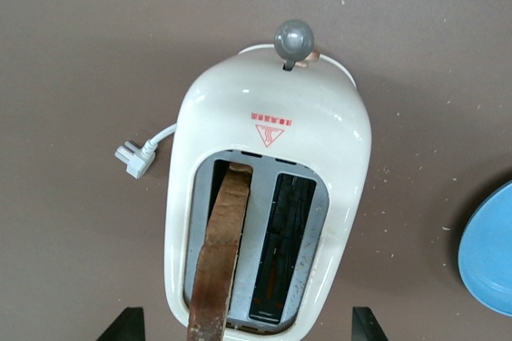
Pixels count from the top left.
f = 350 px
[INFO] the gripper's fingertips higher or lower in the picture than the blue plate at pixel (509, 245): lower
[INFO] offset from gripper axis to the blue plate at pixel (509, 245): right 28 cm, down 3 cm
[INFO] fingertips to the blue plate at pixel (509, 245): 36 cm
